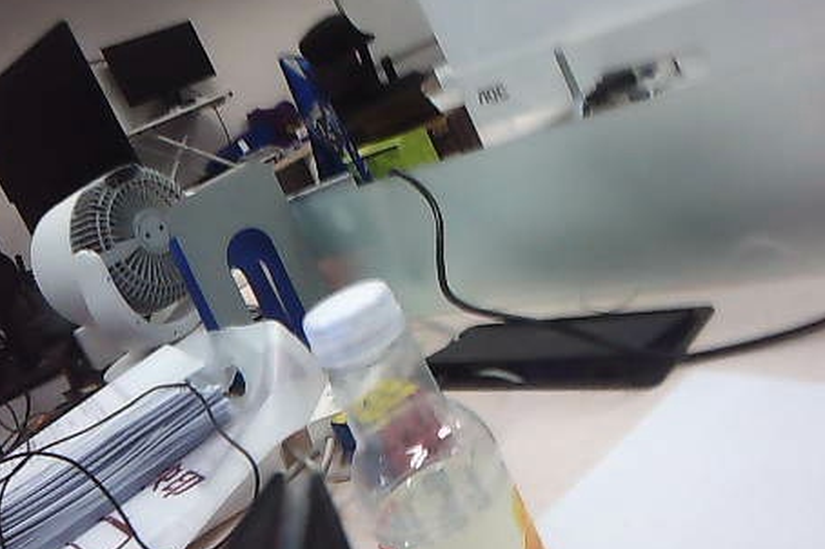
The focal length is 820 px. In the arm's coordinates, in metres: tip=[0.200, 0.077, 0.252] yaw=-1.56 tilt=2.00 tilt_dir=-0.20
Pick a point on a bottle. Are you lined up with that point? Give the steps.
Bottle: at (435, 473)
Going straight down, the gripper lands: below the picture
Offset right in the picture ≈ -0.015 m
Offset up in the picture ≈ 0.227 m
Picture right, in the arm's axes = (cos(yaw), sin(yaw)) = (cos(-1.56), sin(-1.56)) = (0.011, -1.000)
Picture up, in the arm's axes = (-sin(yaw), cos(yaw)) = (1.000, 0.011)
Move = offset right × picture right + offset up × picture up = -0.015 × (0.011, -1.000) + 0.227 × (1.000, 0.011) = (0.227, 0.017) m
Goal = tip + move = (0.200, 0.077) + (0.227, 0.017) = (0.427, 0.094) m
Distance to move = √(0.227² + 0.017²) = 0.228 m
Lined up (within 0.02 m)? 0.228 ≥ 0.02, so no
